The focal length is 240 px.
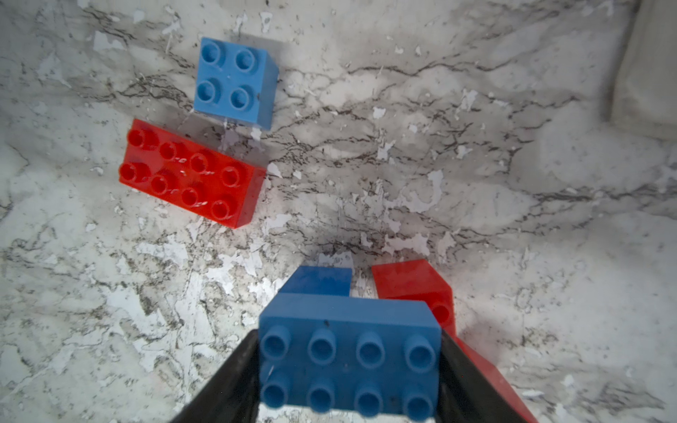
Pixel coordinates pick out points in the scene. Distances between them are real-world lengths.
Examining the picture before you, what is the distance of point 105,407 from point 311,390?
180mm

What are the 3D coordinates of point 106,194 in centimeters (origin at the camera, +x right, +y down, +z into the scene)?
(-14.0, -0.9, 14.1)

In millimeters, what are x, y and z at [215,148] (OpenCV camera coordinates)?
(-72, -33, 136)

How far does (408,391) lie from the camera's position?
0.252 feet

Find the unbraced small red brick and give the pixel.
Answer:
(408,282)

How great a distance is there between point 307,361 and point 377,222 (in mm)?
77

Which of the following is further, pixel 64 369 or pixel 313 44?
pixel 64 369

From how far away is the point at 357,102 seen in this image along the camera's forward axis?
0.427 feet

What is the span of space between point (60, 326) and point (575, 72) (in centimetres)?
33.4

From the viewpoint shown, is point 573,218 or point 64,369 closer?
point 573,218

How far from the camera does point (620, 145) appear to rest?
0.13m

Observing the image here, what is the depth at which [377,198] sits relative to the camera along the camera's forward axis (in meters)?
0.14

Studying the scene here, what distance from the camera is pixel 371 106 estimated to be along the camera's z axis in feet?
0.43

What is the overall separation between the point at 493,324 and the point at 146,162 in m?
0.21

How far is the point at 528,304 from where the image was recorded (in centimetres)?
13.9

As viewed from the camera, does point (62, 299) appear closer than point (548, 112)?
No

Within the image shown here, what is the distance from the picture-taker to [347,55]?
0.419 ft

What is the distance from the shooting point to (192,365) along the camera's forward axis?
0.15m
